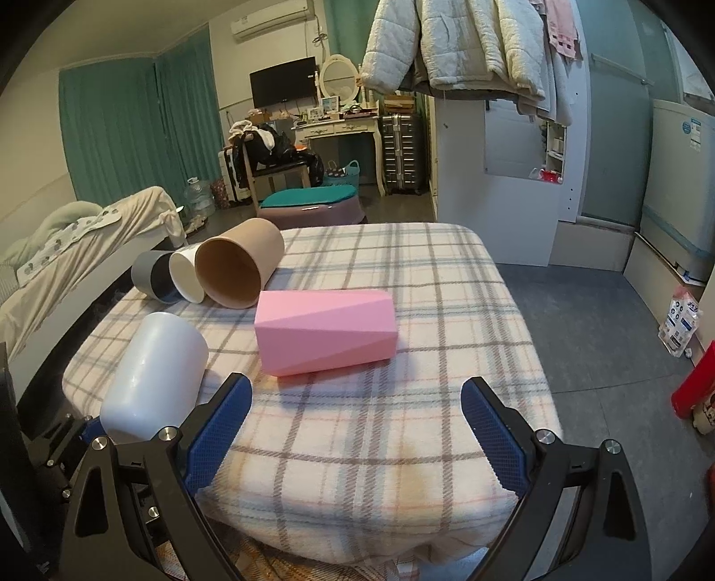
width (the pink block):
6 cm
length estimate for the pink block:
9 cm
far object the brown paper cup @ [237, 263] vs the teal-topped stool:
the teal-topped stool
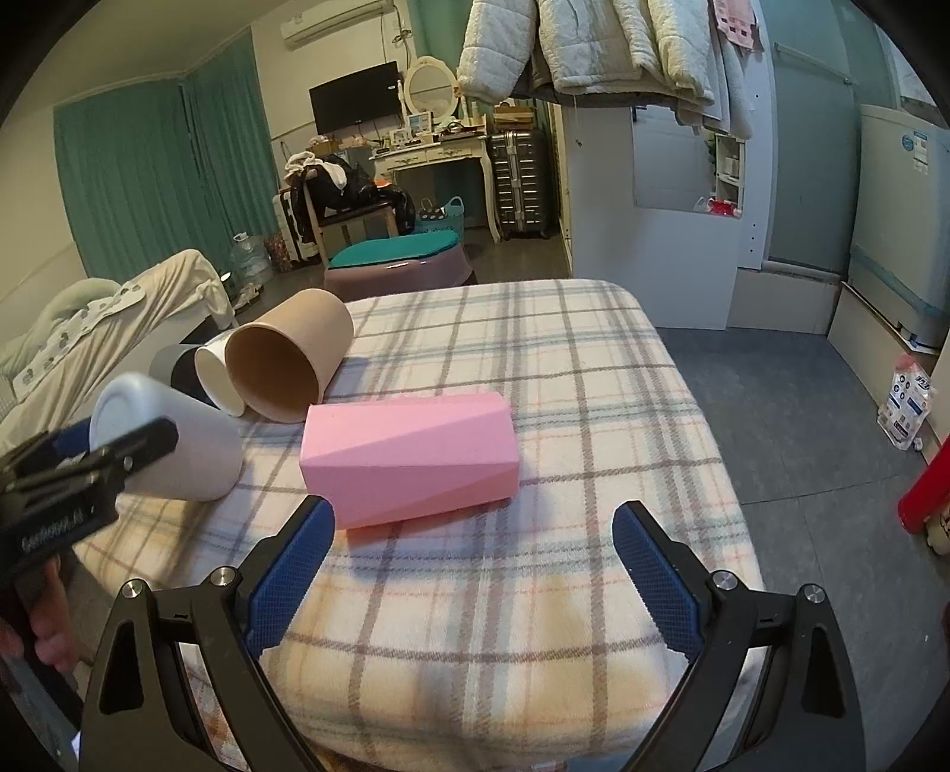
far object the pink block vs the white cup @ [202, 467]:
the white cup
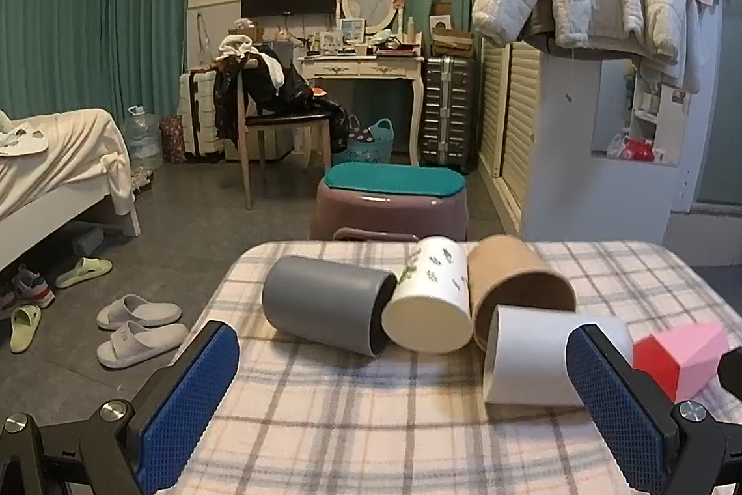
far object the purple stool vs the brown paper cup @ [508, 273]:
the purple stool
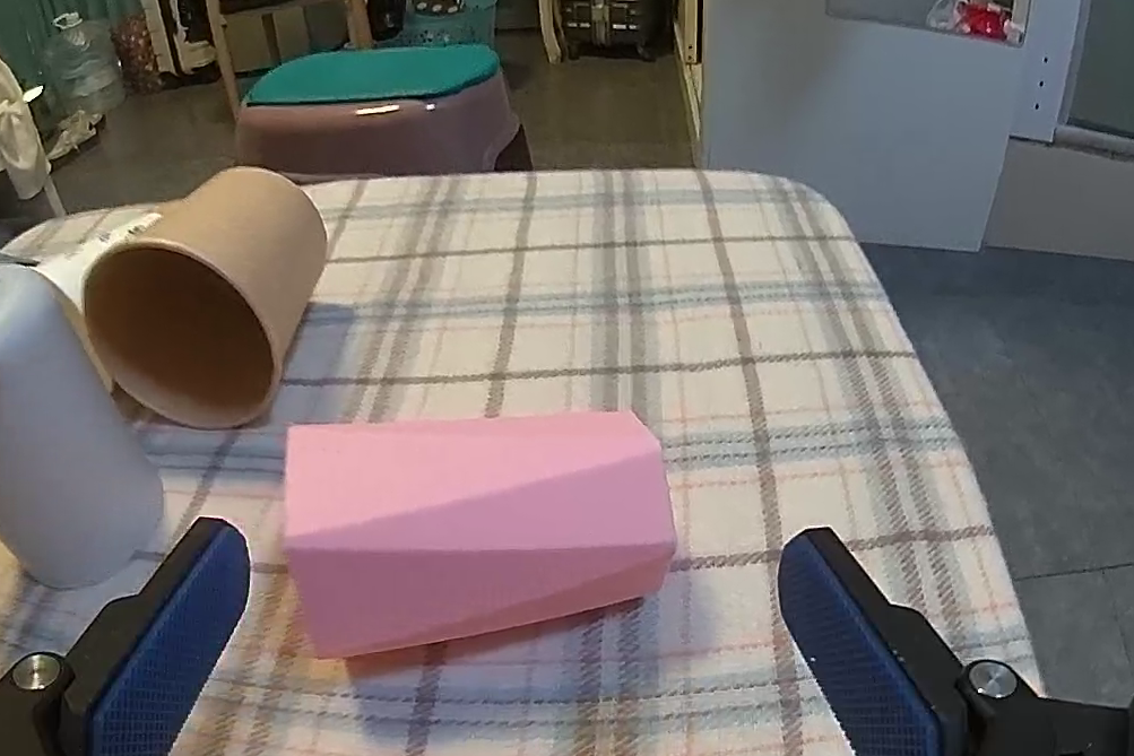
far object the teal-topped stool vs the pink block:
the teal-topped stool
